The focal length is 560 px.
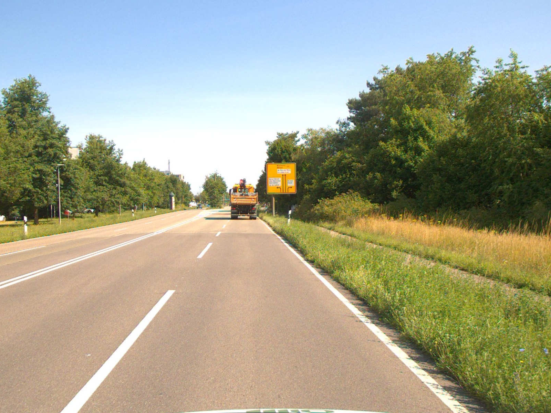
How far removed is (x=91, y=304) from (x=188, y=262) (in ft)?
21.2

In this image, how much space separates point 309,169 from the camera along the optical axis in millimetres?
73955

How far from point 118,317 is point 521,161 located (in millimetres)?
28406

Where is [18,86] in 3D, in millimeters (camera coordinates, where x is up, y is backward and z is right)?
(11554, -55235, -25842)

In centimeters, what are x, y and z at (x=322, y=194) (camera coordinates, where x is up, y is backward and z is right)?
(104, -5106, 433)

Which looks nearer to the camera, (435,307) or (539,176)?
(435,307)

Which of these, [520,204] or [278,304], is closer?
[278,304]

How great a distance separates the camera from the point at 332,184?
49.6 metres

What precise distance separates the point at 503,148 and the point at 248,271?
24548mm

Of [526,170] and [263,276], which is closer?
[263,276]

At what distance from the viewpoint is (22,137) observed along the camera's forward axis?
44676 millimetres

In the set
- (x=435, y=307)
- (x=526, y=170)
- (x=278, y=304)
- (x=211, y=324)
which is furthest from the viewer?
(x=526, y=170)

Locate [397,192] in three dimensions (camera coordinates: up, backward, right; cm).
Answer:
(107, -4357, 947)

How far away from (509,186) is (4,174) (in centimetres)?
3444

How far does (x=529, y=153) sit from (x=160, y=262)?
80.7ft

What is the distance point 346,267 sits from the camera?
11742mm

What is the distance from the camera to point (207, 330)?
6.79 meters

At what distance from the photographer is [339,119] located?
7174 cm

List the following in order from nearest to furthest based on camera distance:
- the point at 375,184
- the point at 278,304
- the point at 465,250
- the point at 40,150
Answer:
the point at 278,304 → the point at 465,250 → the point at 375,184 → the point at 40,150

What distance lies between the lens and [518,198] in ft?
101

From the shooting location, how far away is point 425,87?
165 feet

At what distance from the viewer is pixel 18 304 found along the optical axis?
8376mm

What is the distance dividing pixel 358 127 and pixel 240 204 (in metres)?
13.6
